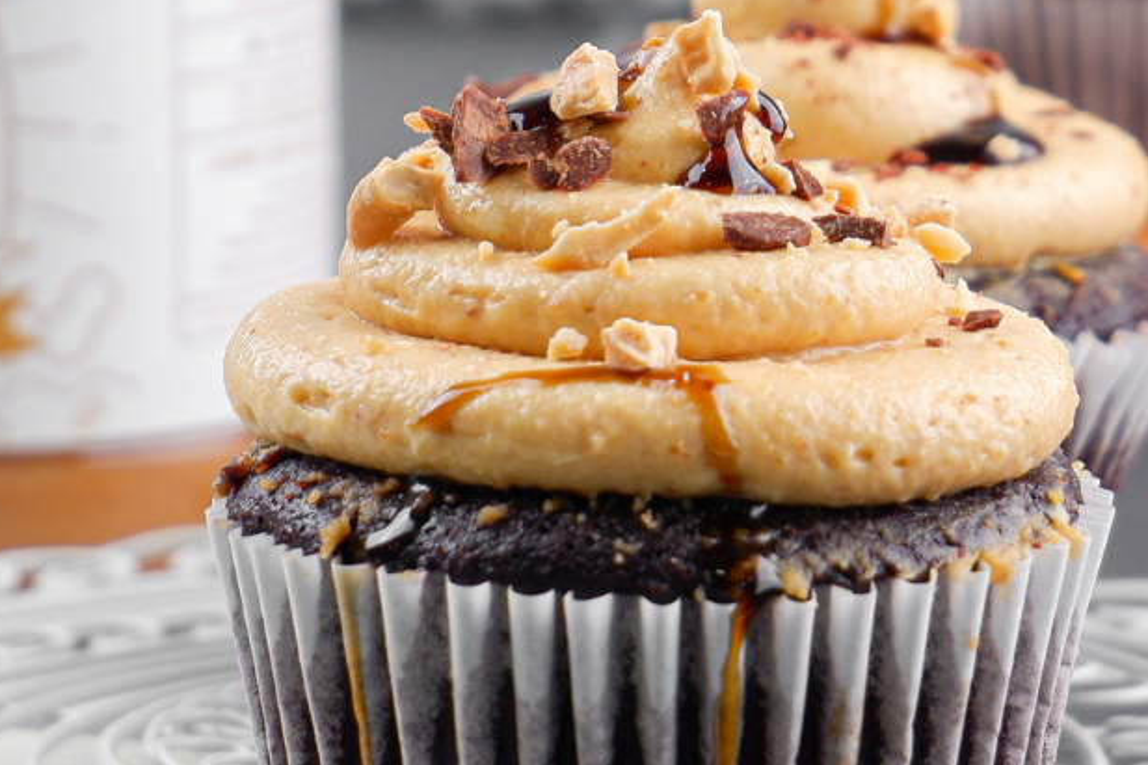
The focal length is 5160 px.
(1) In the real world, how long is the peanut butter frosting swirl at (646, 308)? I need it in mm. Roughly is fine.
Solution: 64 mm
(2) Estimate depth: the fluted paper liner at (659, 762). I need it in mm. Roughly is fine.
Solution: 400 mm
